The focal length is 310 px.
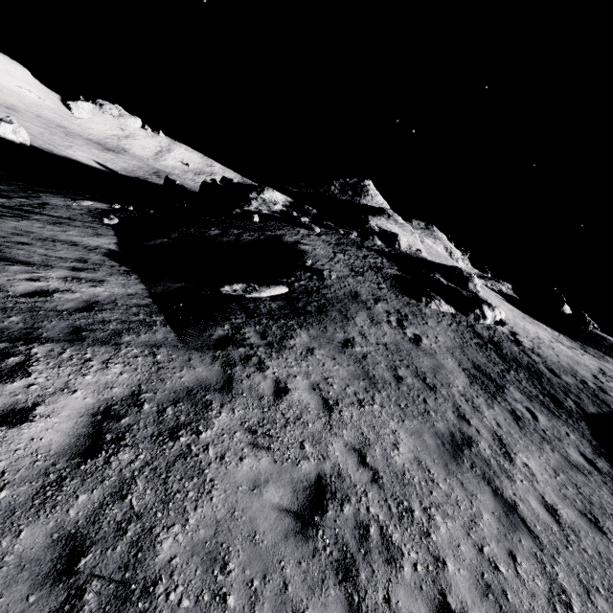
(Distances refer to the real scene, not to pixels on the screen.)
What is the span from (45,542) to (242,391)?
10.9 feet

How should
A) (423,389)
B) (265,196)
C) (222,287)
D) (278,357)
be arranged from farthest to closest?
(265,196) → (222,287) → (423,389) → (278,357)

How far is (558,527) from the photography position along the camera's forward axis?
18.8 ft

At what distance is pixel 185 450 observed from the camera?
14.3 ft

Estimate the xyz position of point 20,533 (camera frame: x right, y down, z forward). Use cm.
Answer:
(-278, 221, 298)

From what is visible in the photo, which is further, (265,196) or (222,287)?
(265,196)

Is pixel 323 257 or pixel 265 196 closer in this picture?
pixel 323 257

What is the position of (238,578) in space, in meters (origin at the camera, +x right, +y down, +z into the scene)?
(-0.71, 2.84, 3.19)

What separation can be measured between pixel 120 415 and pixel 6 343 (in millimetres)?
2249

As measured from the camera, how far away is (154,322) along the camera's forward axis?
24.4ft

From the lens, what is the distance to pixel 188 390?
5.45m

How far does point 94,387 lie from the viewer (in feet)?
15.7

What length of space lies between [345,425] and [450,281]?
21.8m

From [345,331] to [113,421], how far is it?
7.64 meters

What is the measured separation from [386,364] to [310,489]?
577cm

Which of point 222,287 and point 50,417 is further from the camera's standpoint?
point 222,287

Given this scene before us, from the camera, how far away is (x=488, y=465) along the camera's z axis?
261 inches

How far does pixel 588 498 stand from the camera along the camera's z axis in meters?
6.98

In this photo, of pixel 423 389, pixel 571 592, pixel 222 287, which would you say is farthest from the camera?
pixel 222 287

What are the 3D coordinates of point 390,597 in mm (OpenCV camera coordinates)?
(970, 3364, 3547)

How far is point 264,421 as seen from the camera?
541 cm

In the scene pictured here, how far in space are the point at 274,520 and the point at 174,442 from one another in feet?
5.78

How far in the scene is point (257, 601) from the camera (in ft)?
10.1
